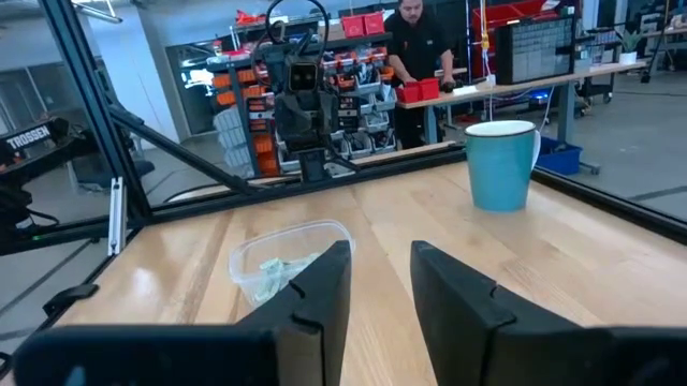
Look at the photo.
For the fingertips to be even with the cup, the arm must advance three hundred sixty-seven millimetres.
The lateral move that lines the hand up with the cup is two hundred four millimetres to the right.
